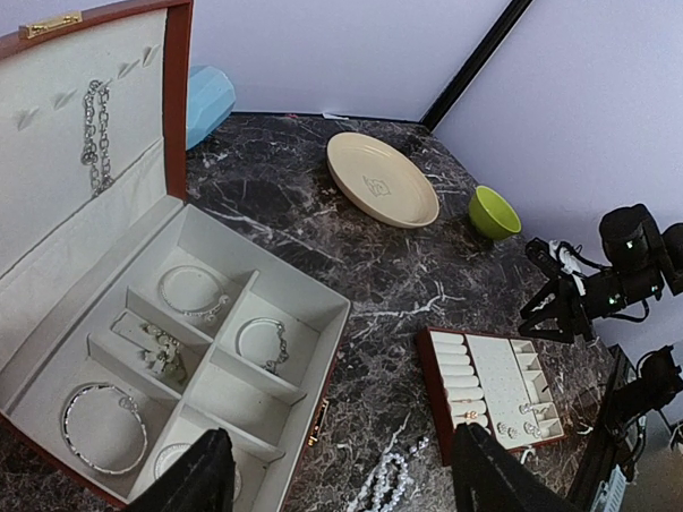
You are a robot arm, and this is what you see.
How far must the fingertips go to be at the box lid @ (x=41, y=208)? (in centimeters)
The fingertips are 19.8 centimeters from the box lid @ (x=41, y=208).
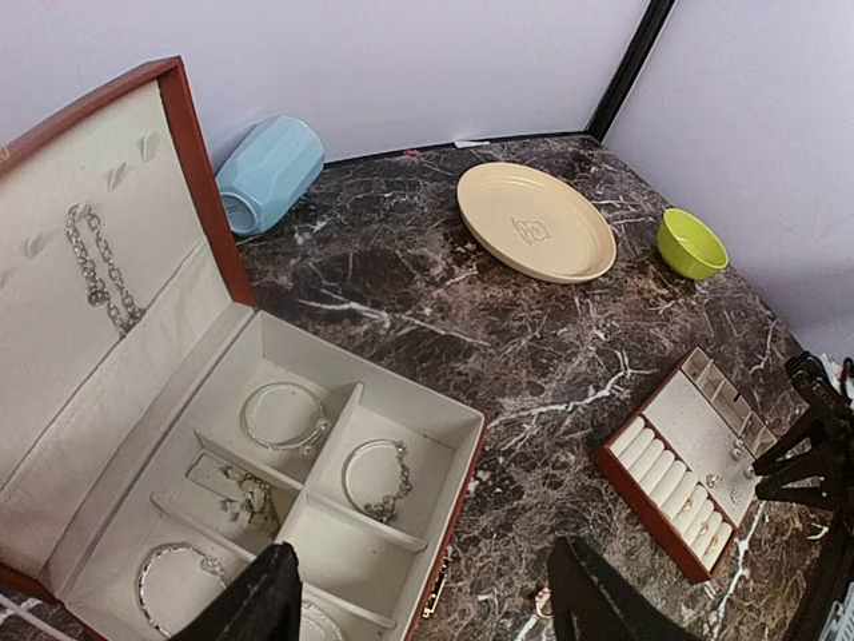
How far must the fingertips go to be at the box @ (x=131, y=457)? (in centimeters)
The fingertips are 20.4 centimeters from the box @ (x=131, y=457).
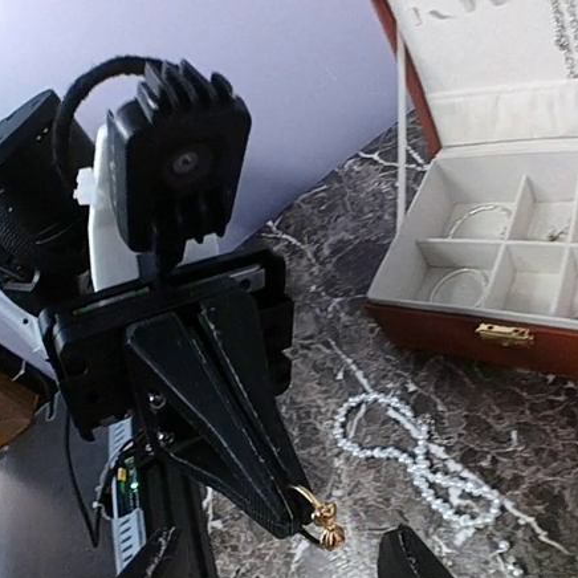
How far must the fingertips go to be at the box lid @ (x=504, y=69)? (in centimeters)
The fingertips are 37.9 centimeters from the box lid @ (x=504, y=69).
